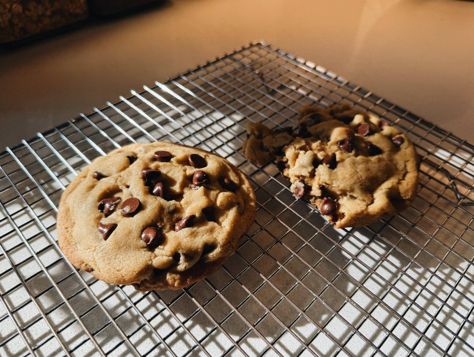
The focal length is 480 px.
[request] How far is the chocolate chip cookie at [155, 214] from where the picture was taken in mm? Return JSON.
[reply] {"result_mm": 227}
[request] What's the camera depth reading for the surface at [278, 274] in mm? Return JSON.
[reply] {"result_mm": 256}
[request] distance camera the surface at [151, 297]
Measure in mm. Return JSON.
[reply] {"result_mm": 245}
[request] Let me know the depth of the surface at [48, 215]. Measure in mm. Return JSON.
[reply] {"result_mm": 272}
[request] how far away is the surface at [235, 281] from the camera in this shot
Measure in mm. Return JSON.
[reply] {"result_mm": 248}
